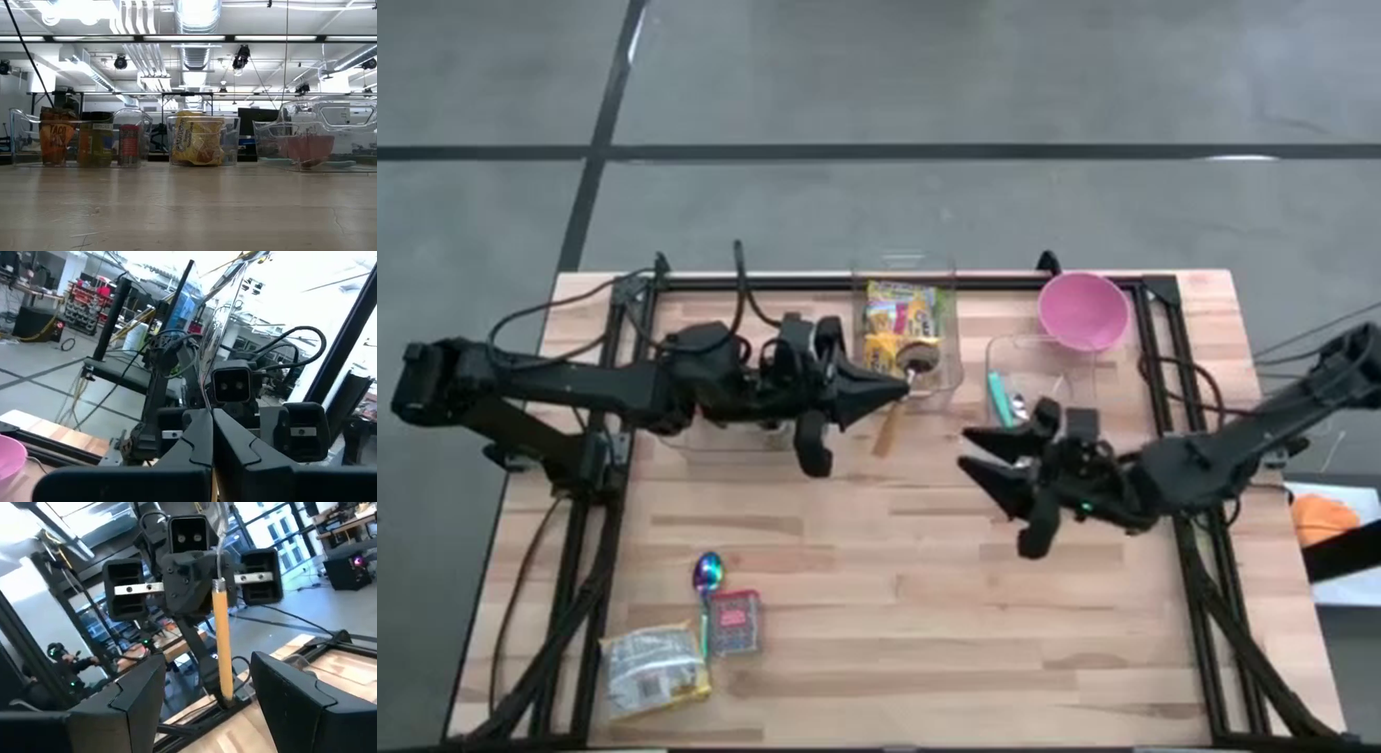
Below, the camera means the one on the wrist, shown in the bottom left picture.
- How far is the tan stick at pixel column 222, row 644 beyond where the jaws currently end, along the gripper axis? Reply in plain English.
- The gripper's remaining advance to be level with the tan stick at pixel column 222, row 644 is 6.7 cm.
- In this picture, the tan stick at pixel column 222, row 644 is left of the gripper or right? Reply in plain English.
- Compared with the jaws, the tan stick at pixel column 222, row 644 is off to the right.
